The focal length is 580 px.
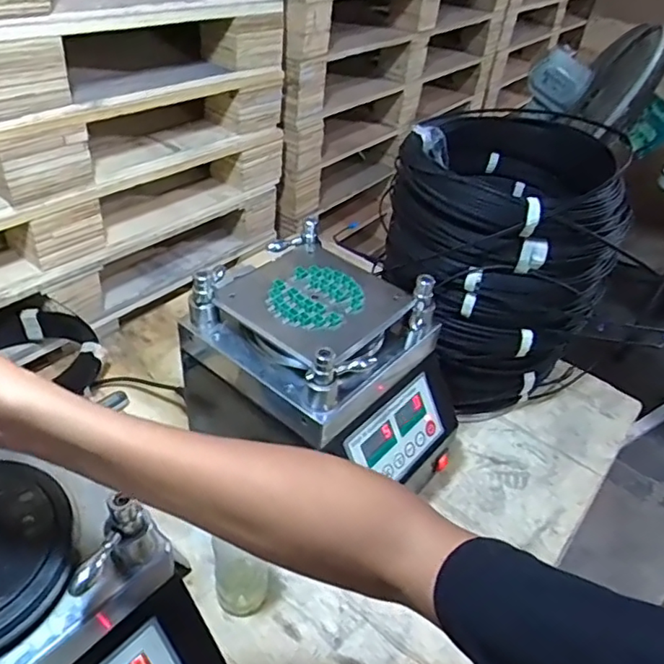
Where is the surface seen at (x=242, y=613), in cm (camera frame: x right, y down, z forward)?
(-10.0, 31.5, 64.9)

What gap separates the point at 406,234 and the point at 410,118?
92.6 cm

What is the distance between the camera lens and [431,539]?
0.34m

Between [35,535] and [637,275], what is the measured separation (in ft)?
7.84

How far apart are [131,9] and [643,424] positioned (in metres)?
2.01

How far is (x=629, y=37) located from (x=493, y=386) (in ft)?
3.24

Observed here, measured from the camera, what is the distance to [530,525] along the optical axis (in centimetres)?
77.5

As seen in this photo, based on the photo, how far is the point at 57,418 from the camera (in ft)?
1.08

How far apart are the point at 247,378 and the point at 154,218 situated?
1.982 feet

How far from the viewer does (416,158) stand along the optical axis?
758mm

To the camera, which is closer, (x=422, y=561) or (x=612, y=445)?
(x=422, y=561)

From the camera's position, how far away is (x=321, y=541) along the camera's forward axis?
0.34 meters

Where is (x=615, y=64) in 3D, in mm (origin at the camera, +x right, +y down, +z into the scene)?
(616, -581, 1260)

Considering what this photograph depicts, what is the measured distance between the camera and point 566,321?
2.610 feet

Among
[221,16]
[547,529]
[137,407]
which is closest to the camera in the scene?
[547,529]

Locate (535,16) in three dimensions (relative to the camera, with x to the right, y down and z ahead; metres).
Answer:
(0.649, -1.009, 1.853)

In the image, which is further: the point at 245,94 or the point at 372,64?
the point at 372,64

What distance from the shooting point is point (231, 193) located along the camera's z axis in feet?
3.97

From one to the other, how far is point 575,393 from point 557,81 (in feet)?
2.90

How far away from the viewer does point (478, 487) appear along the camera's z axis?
32.31 inches

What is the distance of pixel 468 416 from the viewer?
3.003 ft

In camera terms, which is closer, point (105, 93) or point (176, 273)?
point (105, 93)

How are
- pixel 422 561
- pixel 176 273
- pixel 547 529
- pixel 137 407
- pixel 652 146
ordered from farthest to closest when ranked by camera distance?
1. pixel 652 146
2. pixel 176 273
3. pixel 137 407
4. pixel 547 529
5. pixel 422 561
